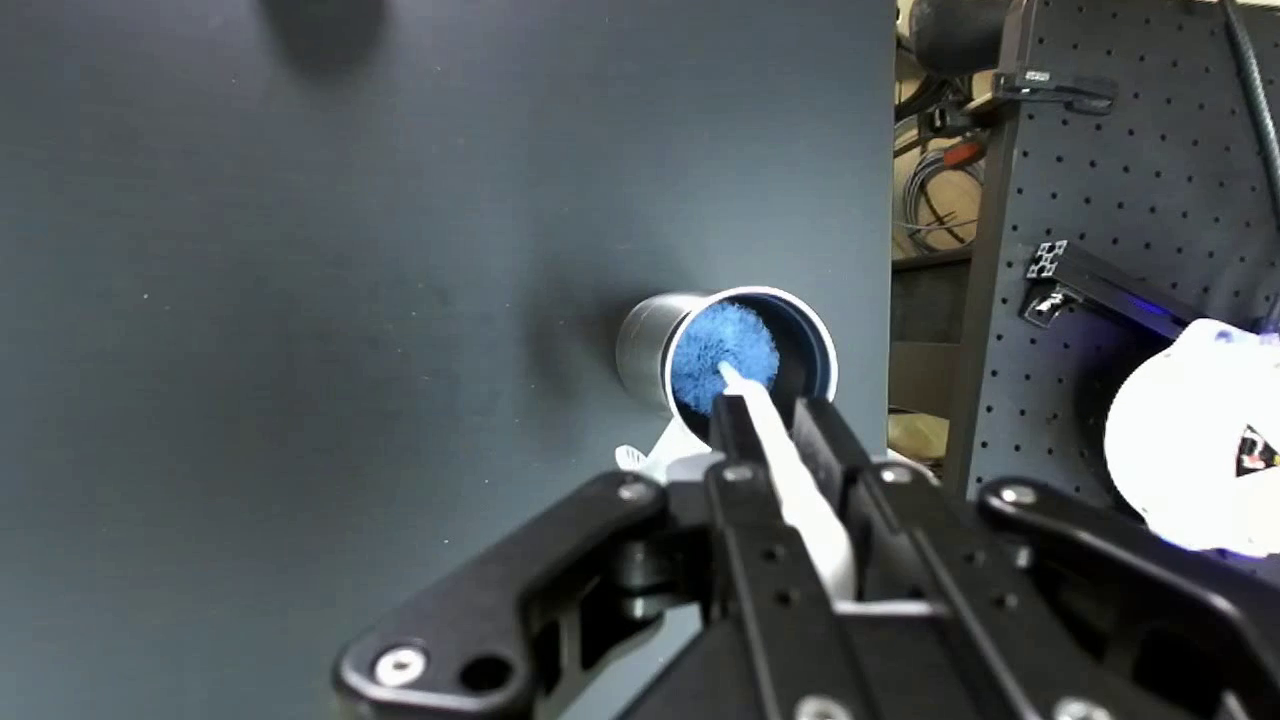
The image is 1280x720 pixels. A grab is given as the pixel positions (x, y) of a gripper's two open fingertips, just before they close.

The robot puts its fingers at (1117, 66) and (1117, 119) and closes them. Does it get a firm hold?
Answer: No

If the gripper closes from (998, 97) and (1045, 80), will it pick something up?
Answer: No

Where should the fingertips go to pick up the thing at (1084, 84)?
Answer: [[1053, 57], [1054, 126]]

